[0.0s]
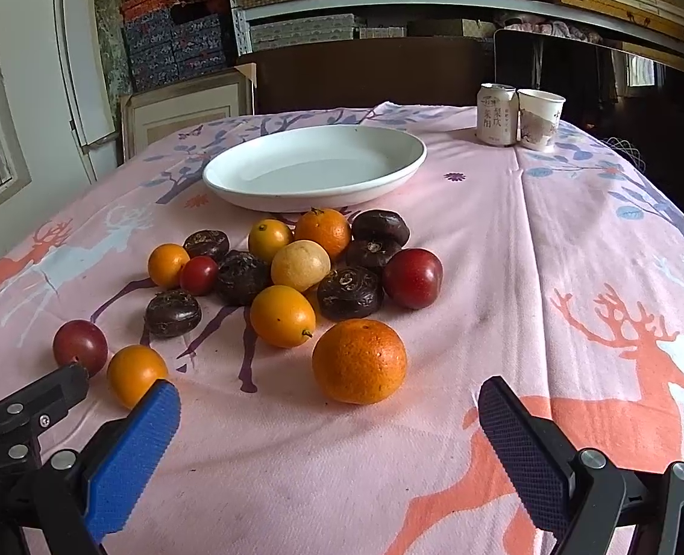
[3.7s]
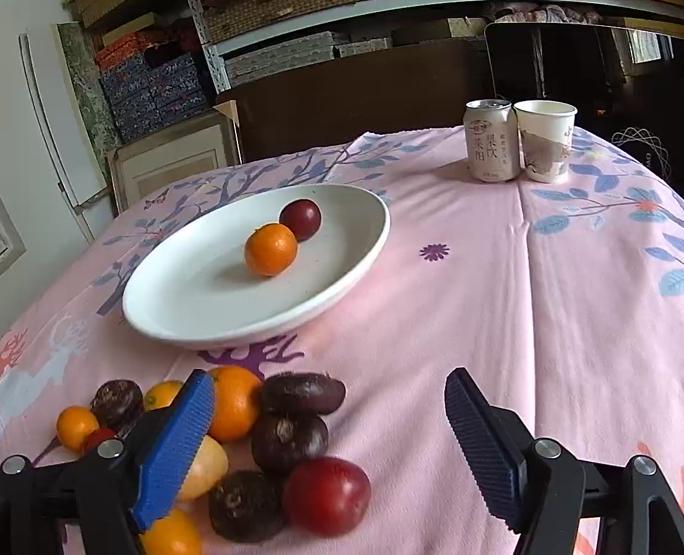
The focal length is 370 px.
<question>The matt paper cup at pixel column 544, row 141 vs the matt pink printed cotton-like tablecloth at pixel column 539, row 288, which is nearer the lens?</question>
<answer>matt pink printed cotton-like tablecloth</answer>
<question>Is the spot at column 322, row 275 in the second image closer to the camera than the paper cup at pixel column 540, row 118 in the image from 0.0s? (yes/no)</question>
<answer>yes</answer>
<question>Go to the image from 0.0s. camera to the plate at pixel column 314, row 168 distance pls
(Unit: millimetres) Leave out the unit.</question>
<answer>444</answer>
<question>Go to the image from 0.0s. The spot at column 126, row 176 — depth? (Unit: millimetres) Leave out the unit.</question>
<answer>519</answer>
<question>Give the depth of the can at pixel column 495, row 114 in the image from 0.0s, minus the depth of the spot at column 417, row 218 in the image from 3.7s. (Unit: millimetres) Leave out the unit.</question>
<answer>105</answer>
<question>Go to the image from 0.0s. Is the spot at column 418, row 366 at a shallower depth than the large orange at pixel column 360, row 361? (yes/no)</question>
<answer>no</answer>
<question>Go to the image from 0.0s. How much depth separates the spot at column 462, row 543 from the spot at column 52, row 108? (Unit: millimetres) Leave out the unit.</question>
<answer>891</answer>
